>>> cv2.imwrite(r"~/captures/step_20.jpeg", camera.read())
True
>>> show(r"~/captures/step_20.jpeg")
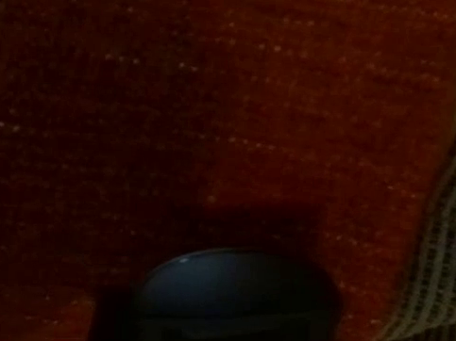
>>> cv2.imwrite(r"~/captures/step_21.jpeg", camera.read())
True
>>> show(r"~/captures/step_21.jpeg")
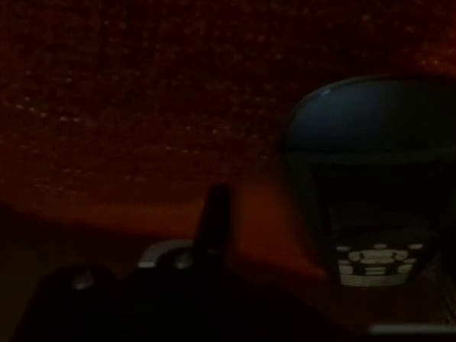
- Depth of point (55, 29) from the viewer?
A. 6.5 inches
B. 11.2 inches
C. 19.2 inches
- A
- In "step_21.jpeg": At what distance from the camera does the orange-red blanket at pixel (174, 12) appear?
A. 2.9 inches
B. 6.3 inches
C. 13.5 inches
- B
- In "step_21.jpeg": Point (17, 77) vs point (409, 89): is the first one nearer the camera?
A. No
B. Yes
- A
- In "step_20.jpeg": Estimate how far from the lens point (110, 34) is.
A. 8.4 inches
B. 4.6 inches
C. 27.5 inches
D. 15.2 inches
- A
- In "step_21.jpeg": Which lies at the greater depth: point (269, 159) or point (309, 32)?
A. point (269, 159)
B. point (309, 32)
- A
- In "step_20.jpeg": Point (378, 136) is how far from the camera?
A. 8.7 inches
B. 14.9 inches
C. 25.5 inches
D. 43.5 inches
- A
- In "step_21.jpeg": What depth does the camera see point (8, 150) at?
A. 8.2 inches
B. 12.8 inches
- A
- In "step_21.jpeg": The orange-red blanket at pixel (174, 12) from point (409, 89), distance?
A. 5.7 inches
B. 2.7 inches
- B
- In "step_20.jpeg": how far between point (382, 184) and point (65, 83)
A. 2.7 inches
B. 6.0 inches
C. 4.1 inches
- C
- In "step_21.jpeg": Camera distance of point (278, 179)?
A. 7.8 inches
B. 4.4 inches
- A
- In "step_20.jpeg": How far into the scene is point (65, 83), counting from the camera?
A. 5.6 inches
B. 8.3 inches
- B
